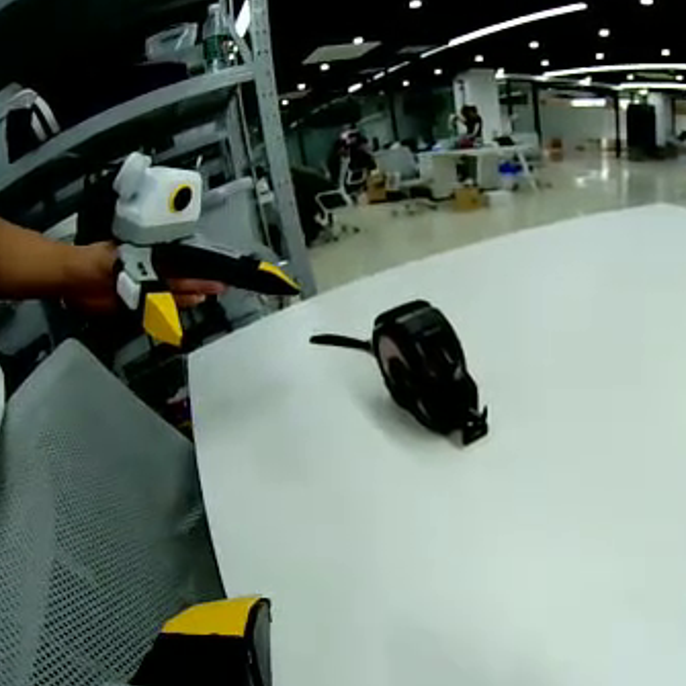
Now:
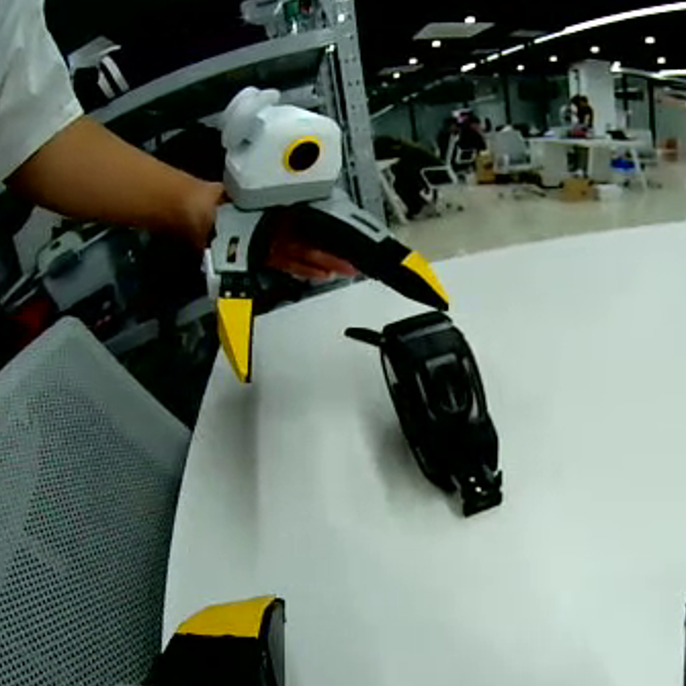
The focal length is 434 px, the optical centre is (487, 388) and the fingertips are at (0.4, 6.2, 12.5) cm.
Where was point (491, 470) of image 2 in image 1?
[476, 410]
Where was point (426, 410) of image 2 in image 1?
[427, 370]
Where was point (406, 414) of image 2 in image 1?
[405, 381]
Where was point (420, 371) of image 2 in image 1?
[419, 340]
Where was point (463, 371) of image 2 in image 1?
[450, 337]
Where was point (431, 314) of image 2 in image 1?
[411, 303]
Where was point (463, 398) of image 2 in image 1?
[454, 357]
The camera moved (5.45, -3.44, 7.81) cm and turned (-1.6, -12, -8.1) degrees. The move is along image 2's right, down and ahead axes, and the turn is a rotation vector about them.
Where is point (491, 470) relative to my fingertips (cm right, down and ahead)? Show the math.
Same point in image 1: (476, 410)
Lens distortion: small
With the camera's turn undone = (476, 410) rotated by (1.6, 12, 8.1) degrees = (565, 403)
Disparity in x = 565 − 491 = 74 px
Pixels from centre = 565 − 487 = 78 px
Depth = (focal length × move right − pixels from centre × move ahead) / disparity = (434 × 5.45 − 78 × 7.81) / 74 = (2365.3 − 609.18) / 74 = 1756.12 / 74 = 23.7 cm
Right of the camera = (x − centre x) × depth / focal length = (491 − 487) × 23.7 / 434 = 0.2 cm
Down from the camera = (y − centre y) × depth / focal length = (470 − 388) × 23.7 / 434 = 4.5 cm
Offset = (right, down, depth) − fingertips = (0.2, 4.5, 23.7) − (0.4, 6.2, 12.5) = (-0.2, -1.7, 11.2) cm
Would the fingertips close on that exact spot? no
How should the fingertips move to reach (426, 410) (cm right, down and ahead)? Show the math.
Same point in image 1: (427, 370)
Lens distortion: small
With the camera's turn undone = (427, 370) rotated by (1.6, 12, 8.1) degrees = (522, 356)
Disparity in x = 522 − 426 = 96 px
Pixels from centre = 522 − 487 = 35 px
Depth = (focal length × move right − pixels from centre × move ahead) / disparity = (434 × 5.45 − 35 × 7.81) / 96 = (2365.3 − 273.35) / 96 = 2091.95 / 96 = 21.8 cm
Right of the camera = (x − centre x) × depth / focal length = (426 − 487) × 21.8 / 434 = -3.1 cm
Down from the camera = (y − centre y) × depth / focal length = (410 − 388) × 21.8 / 434 = 1.1 cm
Offset = (right, down, depth) − fingertips = (-3.1, 1.1, 21.8) − (0.4, 6.2, 12.5) = (-3.5, -5.1, 9.3) cm
Would the fingertips close on that exact spot? no
